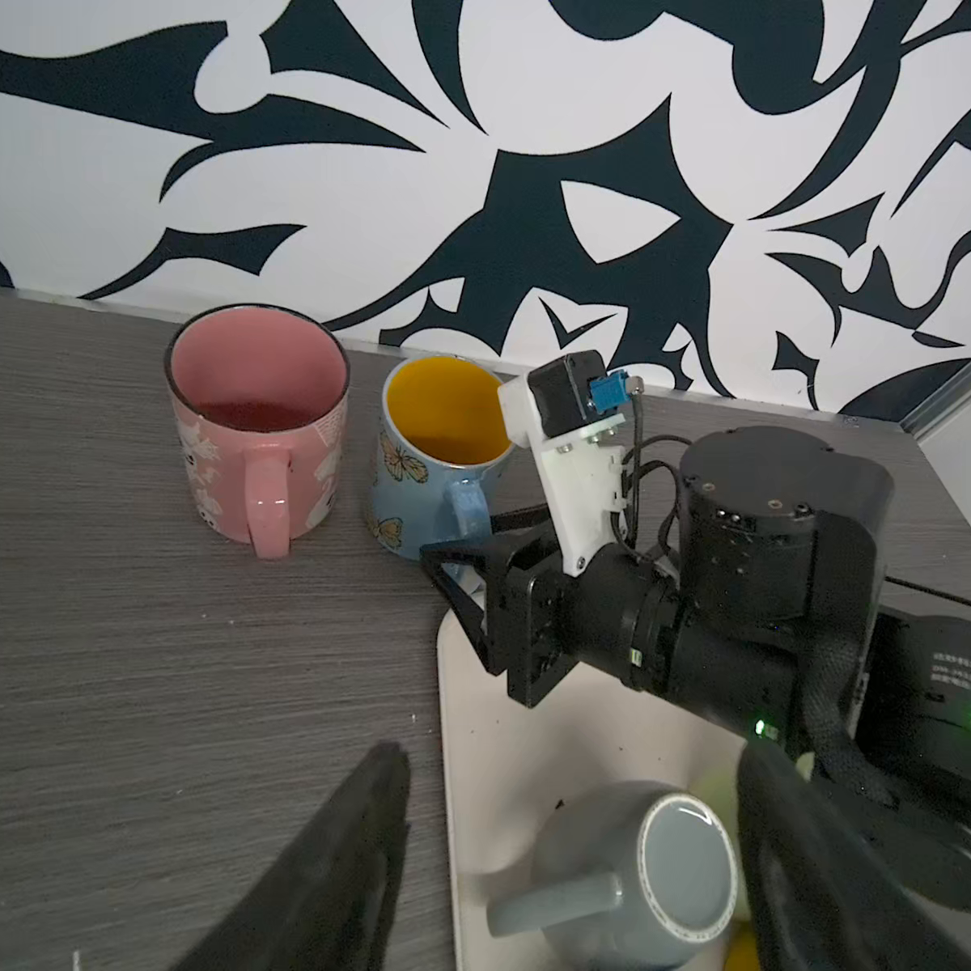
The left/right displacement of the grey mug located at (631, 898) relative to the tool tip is 2.9cm right.
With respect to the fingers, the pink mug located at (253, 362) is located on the left.
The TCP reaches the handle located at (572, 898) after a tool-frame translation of 0.4cm right, 18.3cm down and 7.3cm forward.
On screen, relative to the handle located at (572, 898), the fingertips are higher.
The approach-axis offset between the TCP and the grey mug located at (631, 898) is 6.7cm.
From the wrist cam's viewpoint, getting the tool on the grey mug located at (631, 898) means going down.
